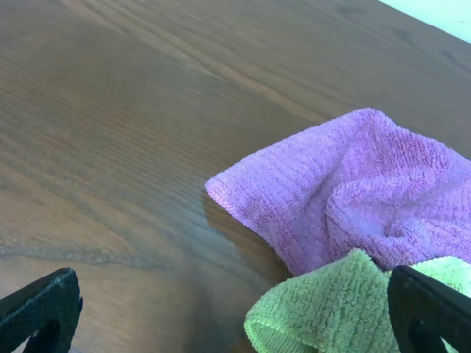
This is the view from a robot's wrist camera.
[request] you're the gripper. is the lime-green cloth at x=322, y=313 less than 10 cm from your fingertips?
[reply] yes
